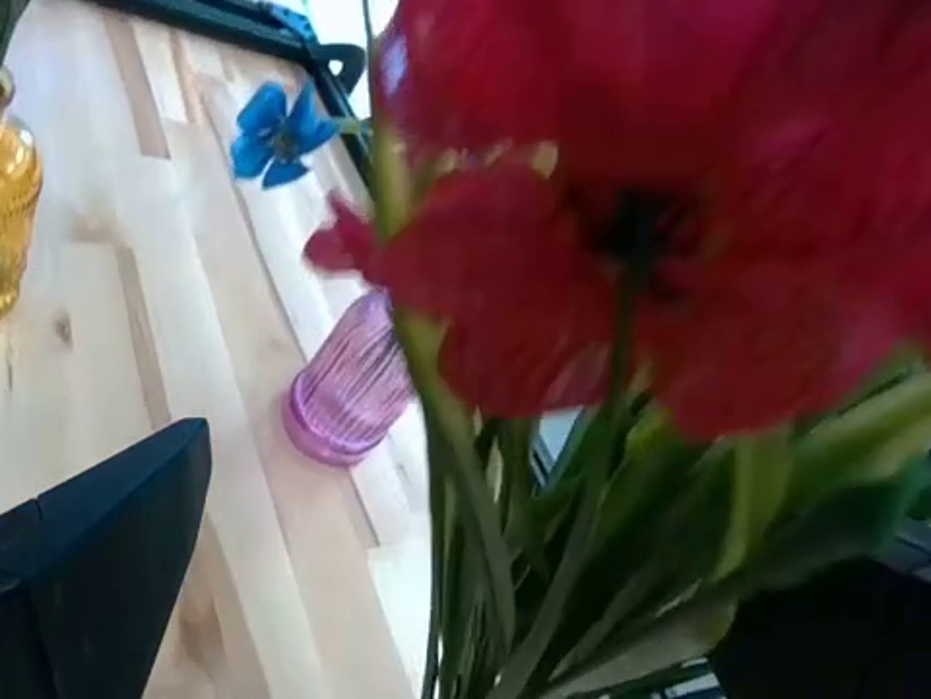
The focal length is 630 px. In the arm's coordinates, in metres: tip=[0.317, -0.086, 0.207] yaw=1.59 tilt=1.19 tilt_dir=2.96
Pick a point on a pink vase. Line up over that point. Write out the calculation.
Pink vase: at (348, 397)
Spot straight below the gripper: below the picture
Offset right in the picture ≈ 0.058 m
Offset up in the picture ≈ 0.158 m
Picture right, in the arm's axes = (cos(yaw), sin(yaw)) = (cos(1.59), sin(1.59)) = (-0.019, 1.000)
Picture up, in the arm's axes = (-sin(yaw), cos(yaw)) = (-1.000, -0.019)
Move = offset right × picture right + offset up × picture up = 0.058 × (-0.019, 1.000) + 0.158 × (-1.000, -0.019) = (-0.159, 0.055) m
New position = tip + move = (0.317, -0.086) + (-0.159, 0.055) = (0.158, -0.031) m
Distance to move = √((-0.159)² + 0.055²) = 0.168 m
Already lined up (within 0.02 m)? 0.168 ≥ 0.02, so no
